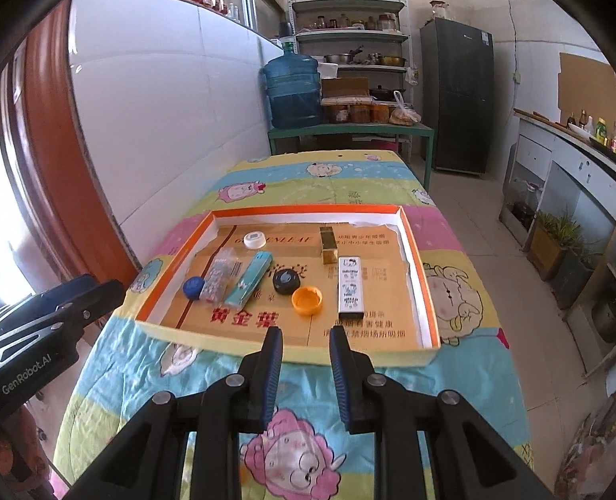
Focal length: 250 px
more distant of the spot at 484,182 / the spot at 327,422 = the spot at 484,182
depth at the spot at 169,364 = 7.8 in
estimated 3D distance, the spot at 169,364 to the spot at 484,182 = 96.4 in
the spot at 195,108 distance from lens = 19.5 in
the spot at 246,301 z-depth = 9.9 in
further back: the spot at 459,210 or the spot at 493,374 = the spot at 459,210
